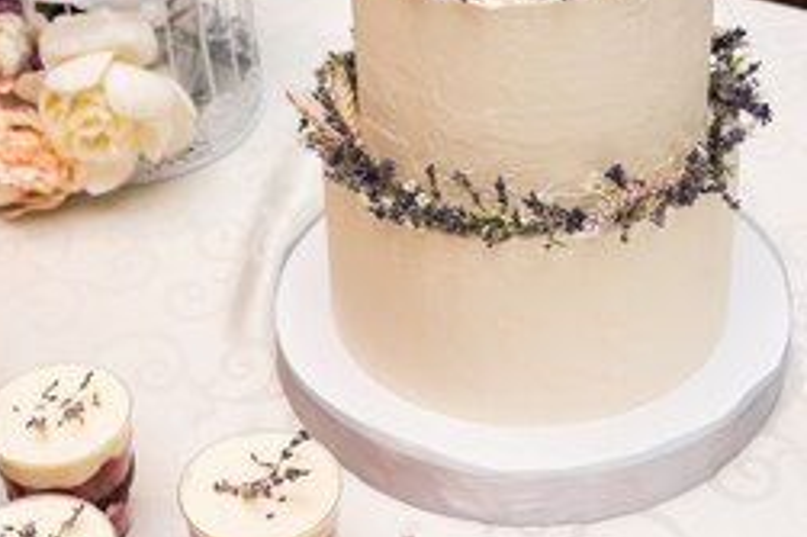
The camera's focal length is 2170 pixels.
Q: Hey, how wide's the round cake stand at (535, 455), in metres?
A: 0.220 metres, roughly.
Q: Quick one: depth of the round cake stand at (535, 455), in metres?
A: Depth: 0.994 metres.
Q: At what distance from the camera does the wedding cake at (532, 114) appear, in metres?
A: 0.940 metres.
Q: Next, the distance between the round cake stand at (535, 455) and the wedding cake at (532, 114). (Unit: metres)
A: Looks like 0.162 metres.
